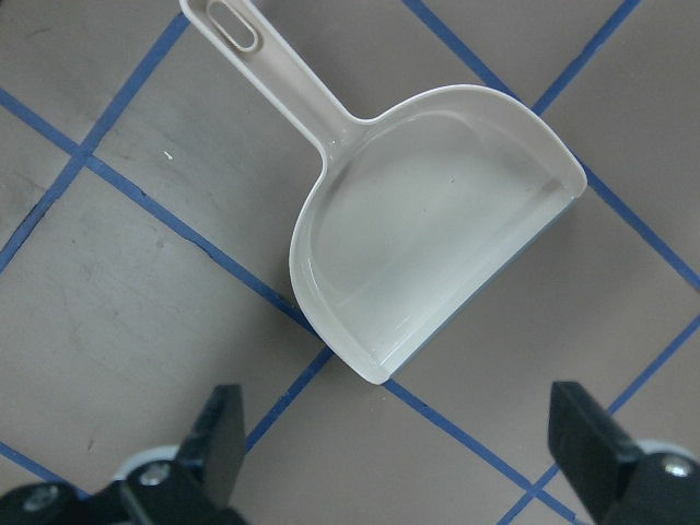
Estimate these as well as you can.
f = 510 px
(1) According to the camera on the gripper, do we move up or down to point at the dustpan handle?
Solution: up
(2) On which side, left or right, of the fingers is the dustpan handle?
Solution: left
(3) Would the hand remain short of the dustpan handle following a 44 cm forward move along its axis? True or false?
Solution: False
